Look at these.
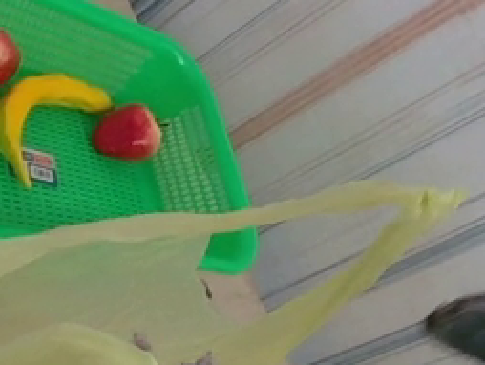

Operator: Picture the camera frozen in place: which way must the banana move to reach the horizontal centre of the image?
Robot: right
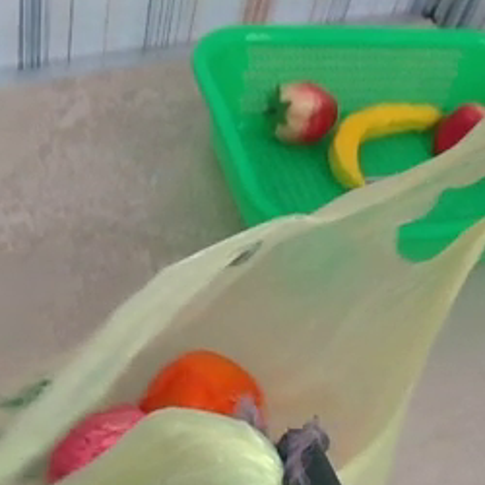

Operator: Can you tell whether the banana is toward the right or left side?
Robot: right
